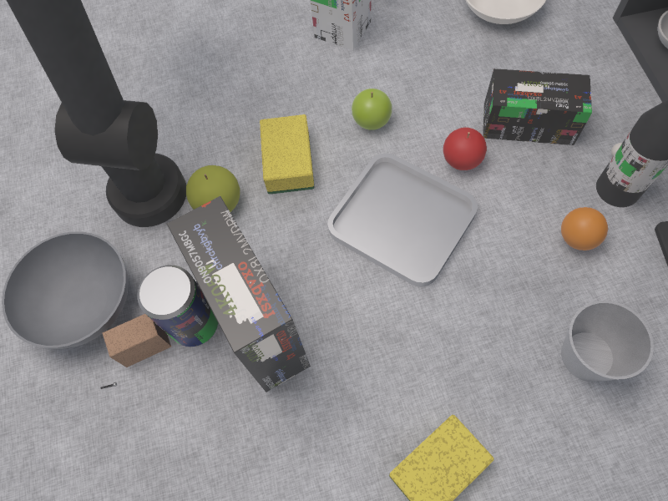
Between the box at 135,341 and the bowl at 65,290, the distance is 16 cm.
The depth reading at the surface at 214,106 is 91 cm.
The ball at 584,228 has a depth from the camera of 73 cm.
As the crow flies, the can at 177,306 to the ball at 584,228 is 51 cm.
